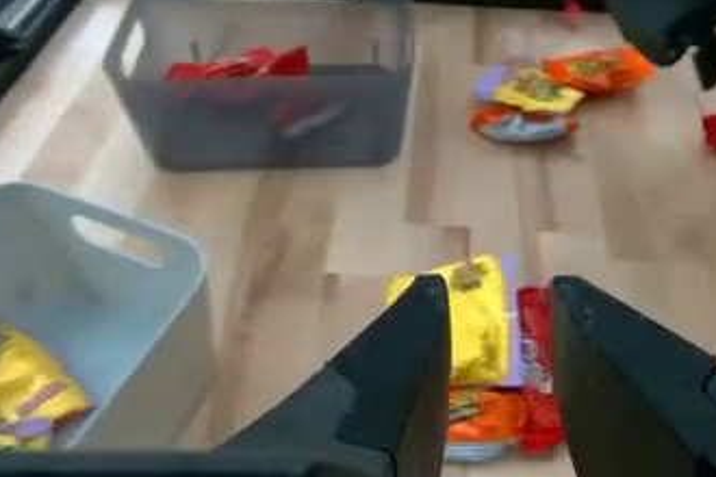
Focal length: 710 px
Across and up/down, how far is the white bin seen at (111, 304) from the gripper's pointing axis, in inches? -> left by 7.7, then down by 5.7
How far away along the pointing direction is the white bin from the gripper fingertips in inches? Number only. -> 9.8
